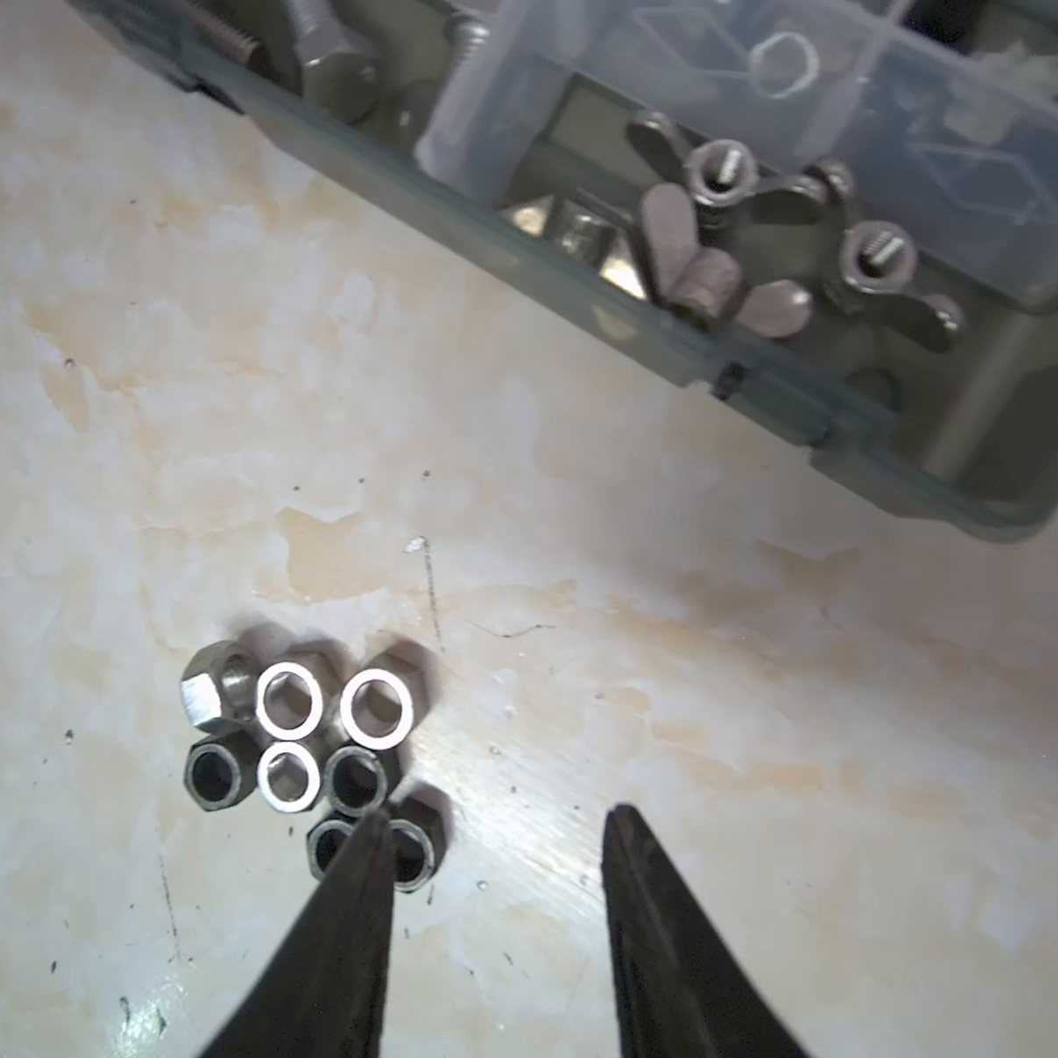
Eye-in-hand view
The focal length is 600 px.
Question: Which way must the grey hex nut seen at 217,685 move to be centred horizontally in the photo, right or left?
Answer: right

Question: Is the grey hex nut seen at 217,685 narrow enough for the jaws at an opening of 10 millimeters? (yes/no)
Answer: no

